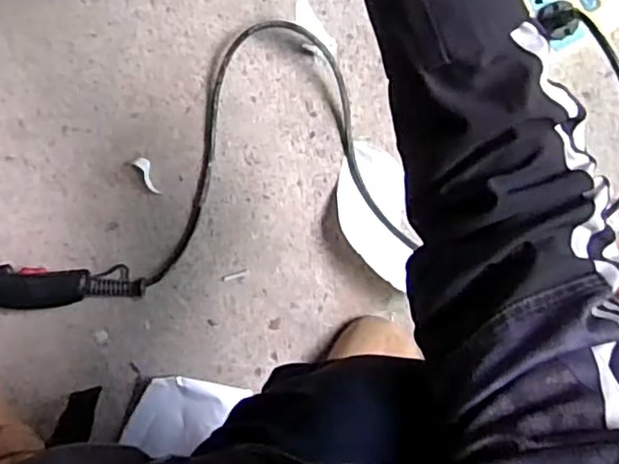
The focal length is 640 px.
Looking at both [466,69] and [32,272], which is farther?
[32,272]

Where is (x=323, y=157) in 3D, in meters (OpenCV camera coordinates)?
(0.015, -0.076, 0.635)

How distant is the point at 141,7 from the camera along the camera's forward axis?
24.30 inches

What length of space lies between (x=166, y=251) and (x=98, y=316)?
96 mm

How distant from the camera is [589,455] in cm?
22.4

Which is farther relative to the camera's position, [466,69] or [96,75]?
[96,75]

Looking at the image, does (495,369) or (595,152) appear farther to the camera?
(595,152)

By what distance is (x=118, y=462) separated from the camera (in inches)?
11.18

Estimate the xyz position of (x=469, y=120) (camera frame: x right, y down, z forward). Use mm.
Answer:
(80, -57, 313)

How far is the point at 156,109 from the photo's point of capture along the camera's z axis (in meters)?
0.631

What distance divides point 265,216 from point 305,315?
109 mm

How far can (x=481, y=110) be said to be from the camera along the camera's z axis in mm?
310

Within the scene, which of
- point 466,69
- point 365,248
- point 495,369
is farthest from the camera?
point 365,248

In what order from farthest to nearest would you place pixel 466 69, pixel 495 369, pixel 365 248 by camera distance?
pixel 365 248 > pixel 466 69 > pixel 495 369

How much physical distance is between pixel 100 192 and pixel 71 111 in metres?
0.085

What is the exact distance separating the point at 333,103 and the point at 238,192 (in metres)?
0.131

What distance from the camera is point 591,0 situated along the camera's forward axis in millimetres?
564

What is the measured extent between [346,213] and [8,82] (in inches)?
14.05

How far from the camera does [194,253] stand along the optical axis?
65.2 cm

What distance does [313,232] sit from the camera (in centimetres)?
64.8

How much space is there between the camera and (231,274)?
2.147 ft

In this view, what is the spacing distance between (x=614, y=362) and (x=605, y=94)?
0.408 m

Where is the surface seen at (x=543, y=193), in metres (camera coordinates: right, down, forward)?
(0.121, -0.021, 0.324)
